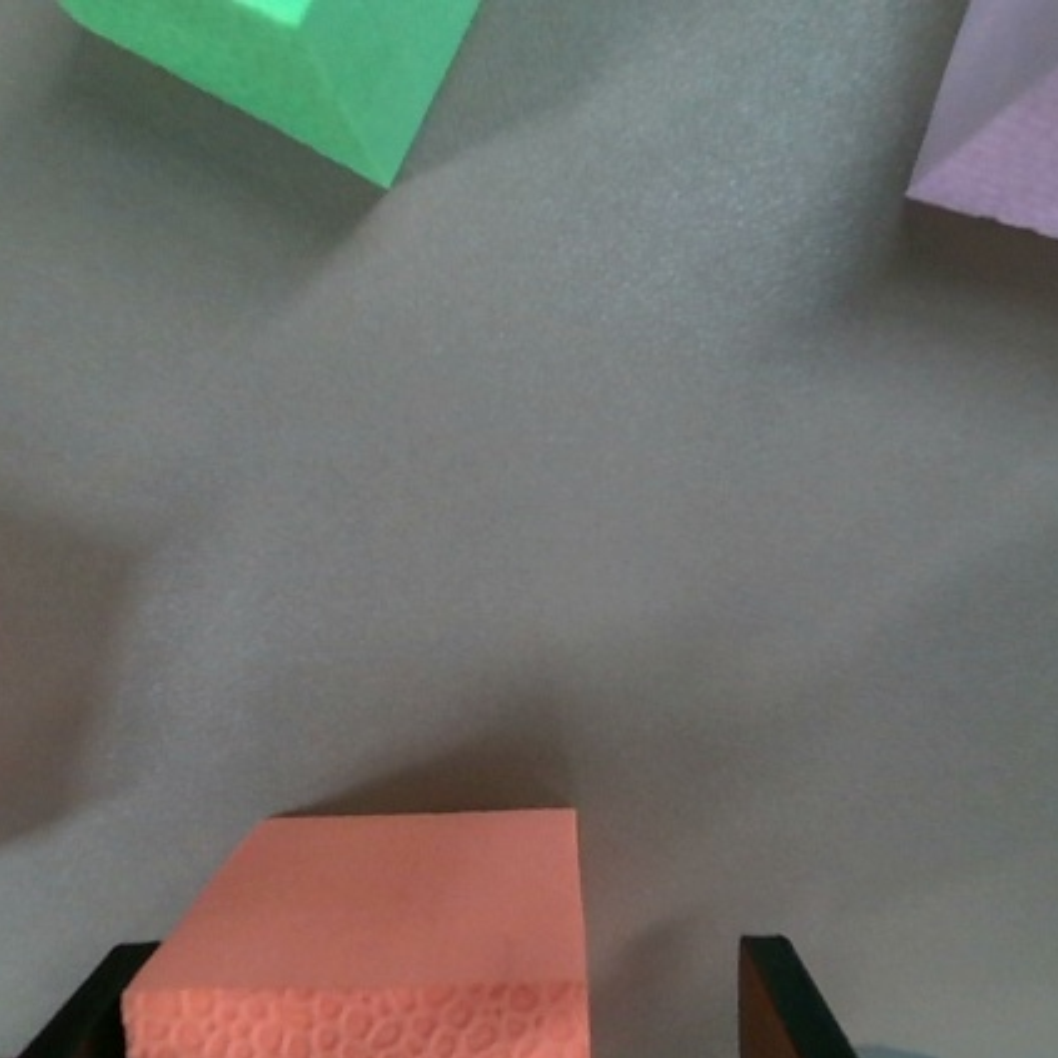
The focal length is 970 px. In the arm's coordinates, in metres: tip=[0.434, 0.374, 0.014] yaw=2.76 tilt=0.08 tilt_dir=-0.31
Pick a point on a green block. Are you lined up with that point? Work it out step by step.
Green block: pixel (338, 73)
Going straight down, the gripper lands at: (455, 956)
Error right in the image ≈ -0.009 m
Error up in the image ≈ 0.131 m
Image right, in the arm's axes = (cos(yaw), sin(yaw)) = (cos(2.76), sin(2.76)) = (-0.928, 0.372)
Image up, in the arm's axes = (-sin(yaw), cos(yaw)) = (-0.372, -0.928)
Move = error right * image right + error up * image up = -0.009 * (-0.928, 0.372) + 0.131 * (-0.372, -0.928) = (-0.040, -0.125) m
Goal = tip + move = (0.434, 0.374) + (-0.040, -0.125) = (0.394, 0.249) m
Distance to move = sqrt((-0.040)^2 + (-0.125)^2) = 0.131 m
Lined up (within 0.02 m)? 0.131 >= 0.02, so no
